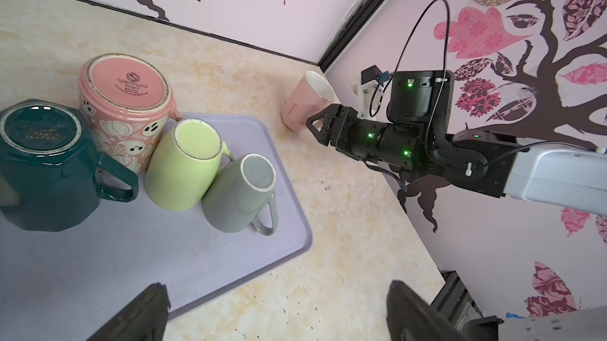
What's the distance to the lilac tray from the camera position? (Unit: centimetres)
22.9 centimetres
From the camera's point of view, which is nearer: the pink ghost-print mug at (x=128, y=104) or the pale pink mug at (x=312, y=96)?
the pink ghost-print mug
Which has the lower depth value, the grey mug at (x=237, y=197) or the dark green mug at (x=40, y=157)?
the dark green mug
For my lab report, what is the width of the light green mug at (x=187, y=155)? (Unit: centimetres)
7.5 centimetres
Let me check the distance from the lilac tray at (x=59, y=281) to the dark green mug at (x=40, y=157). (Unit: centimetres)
12.6 centimetres
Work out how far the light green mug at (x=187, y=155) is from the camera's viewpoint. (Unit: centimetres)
25.5 centimetres
